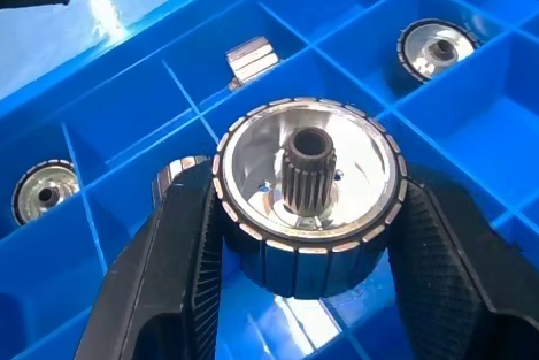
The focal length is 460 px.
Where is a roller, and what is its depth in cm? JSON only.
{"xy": [306, 193], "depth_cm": 7.6}
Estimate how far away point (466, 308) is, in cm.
6.2
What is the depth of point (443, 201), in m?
0.076
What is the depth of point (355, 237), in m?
0.074
